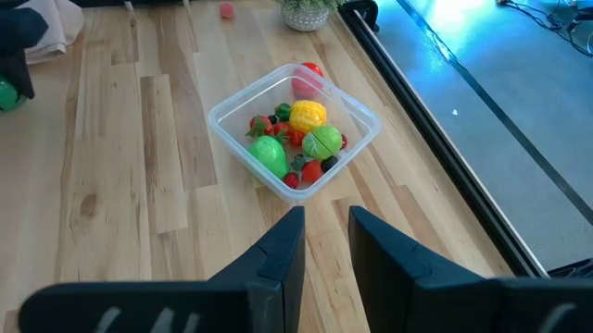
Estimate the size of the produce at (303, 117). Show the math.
True size ~ 5.0 cm
Edge pixels: (290, 117), (326, 117)
Size in pixels = 326 - 290 = 36 px
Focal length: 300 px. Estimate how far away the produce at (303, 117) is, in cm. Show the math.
Distance = focal length * true size / size in pixels = 300 * 5.0 / 36 = 41.7 cm
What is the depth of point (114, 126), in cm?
43.2
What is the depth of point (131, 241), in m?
0.344
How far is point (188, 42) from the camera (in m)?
0.556
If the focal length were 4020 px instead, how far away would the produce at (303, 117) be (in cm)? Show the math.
Distance = focal length * true size / size in pixels = 4020 * 5.0 / 36 = 558.3 cm
